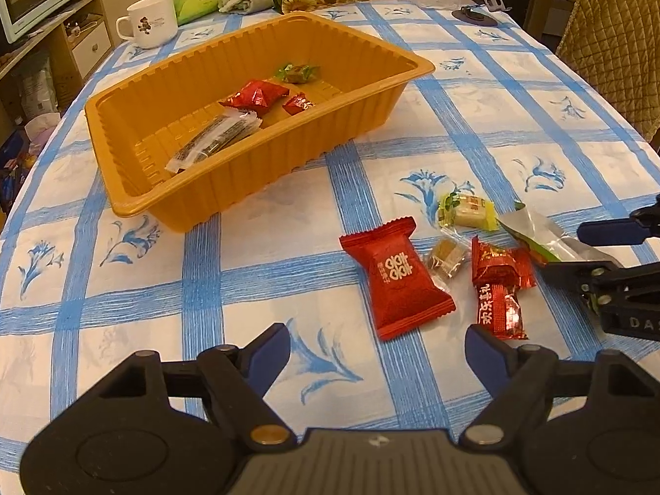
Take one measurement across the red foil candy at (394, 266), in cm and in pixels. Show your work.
Actual span ~ 6.4 cm
Endpoints: (378, 227), (418, 325)
Span in pixels = sqrt((418 - 378)**2 + (325 - 227)**2) = 106 px
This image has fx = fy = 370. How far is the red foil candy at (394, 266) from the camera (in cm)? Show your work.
Distance = focal length * actual span / span in pixels = 370 * 6.4 / 106 = 22.3 cm
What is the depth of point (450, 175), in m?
0.299
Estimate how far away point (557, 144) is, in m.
0.343
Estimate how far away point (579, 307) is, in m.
0.229
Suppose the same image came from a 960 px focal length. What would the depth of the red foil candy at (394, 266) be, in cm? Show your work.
Distance = focal length * actual span / span in pixels = 960 * 6.4 / 106 = 58.0 cm
